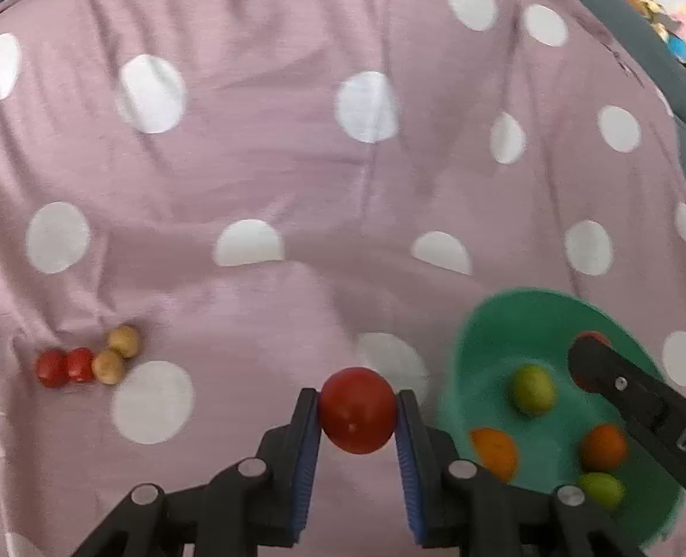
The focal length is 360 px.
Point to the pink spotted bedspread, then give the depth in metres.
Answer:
[302,174], 0.330 metres

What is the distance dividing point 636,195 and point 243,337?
49.1 centimetres

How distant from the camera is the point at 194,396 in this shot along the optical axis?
23.8cm

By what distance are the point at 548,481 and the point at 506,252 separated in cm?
26.6

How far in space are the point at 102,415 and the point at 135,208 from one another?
18.8 centimetres

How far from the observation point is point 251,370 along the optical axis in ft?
0.85

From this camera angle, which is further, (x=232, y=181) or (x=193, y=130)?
(x=232, y=181)

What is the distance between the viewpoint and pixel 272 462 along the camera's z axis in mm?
78

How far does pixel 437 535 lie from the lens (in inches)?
2.32

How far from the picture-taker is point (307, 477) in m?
0.08

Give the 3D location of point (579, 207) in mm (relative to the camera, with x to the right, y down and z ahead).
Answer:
(291, -95, 372)

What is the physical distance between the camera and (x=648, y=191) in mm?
339

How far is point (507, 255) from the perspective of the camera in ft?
1.29

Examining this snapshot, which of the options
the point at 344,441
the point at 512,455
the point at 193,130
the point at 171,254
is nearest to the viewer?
the point at 344,441

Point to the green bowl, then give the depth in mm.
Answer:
(484, 338), 249 mm

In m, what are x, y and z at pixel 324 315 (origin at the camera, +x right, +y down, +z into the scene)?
(-0.014, 0.027, 0.268)

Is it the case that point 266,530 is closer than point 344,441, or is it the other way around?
point 266,530

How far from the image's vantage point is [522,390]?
239mm

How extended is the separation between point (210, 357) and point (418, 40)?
1.110ft
